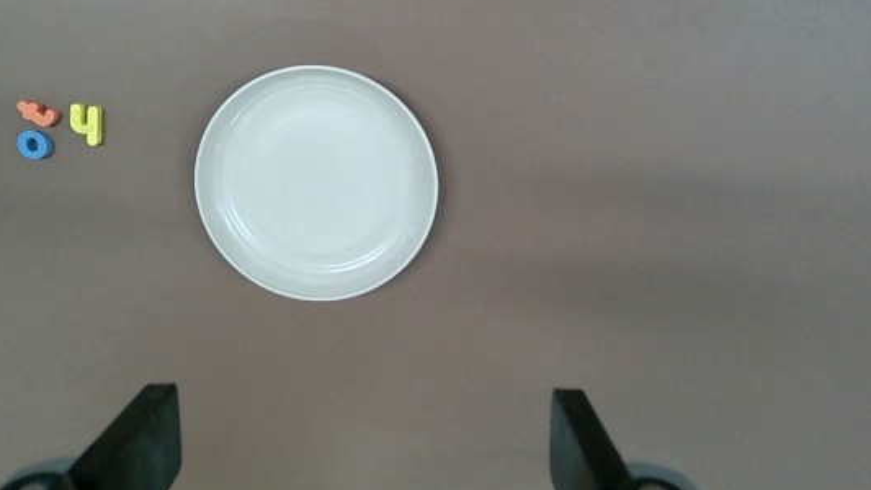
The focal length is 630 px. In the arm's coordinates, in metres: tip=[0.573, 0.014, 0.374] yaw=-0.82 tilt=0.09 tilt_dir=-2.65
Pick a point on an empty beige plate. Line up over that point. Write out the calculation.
Empty beige plate: at (317, 185)
Spot straight below the gripper: (405, 153)
Error right in the image ≈ -0.075 m
Error up in the image ≈ -0.029 m
Image right, in the arm's axes = (cos(yaw), sin(yaw)) = (cos(-0.82), sin(-0.82)) = (0.682, -0.731)
Image up, in the arm's axes = (-sin(yaw), cos(yaw)) = (0.731, 0.682)
Move = error right × image right + error up × image up = -0.075 × (0.682, -0.731) + (-0.029) × (0.731, 0.682) = (-0.072, 0.035) m
Goal = tip + move = (0.573, 0.014) + (-0.072, 0.035) = (0.501, 0.049) m
Length of the move = √((-0.072)² + 0.035²) = 0.080 m
Lined up already (within 0.02 m)? 0.080 ≥ 0.02, so no
